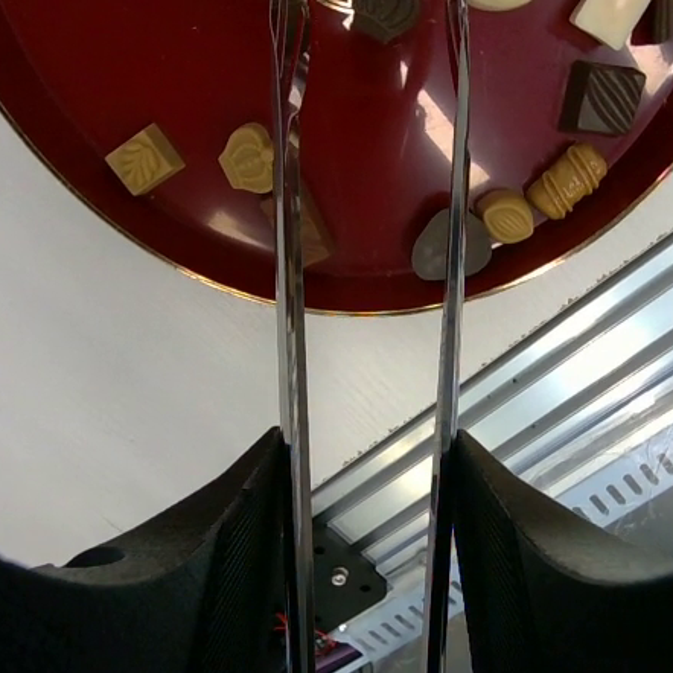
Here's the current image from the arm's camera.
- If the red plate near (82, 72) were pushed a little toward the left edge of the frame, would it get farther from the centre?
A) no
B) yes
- B) yes
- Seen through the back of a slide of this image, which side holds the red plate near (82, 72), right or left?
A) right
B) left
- A) right
